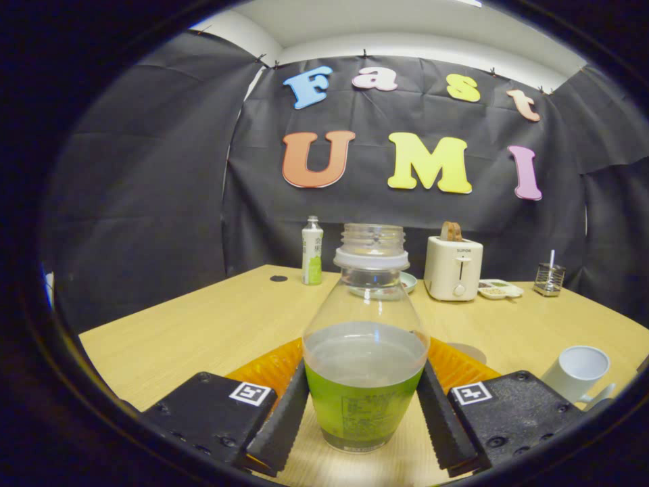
camera depth of the bottle at column 364, row 352: 0.082 m
camera depth of the orange coaster at column 272, row 365: 0.101 m
camera depth of the table at column 198, row 331: 0.296 m
camera depth of the surface at column 444, row 316: 0.371 m
camera depth of the surface at column 203, row 224: 0.822 m
camera depth of the surface at column 391, row 335: 0.086 m
the surface at column 512, row 174 camera distance: 0.619 m
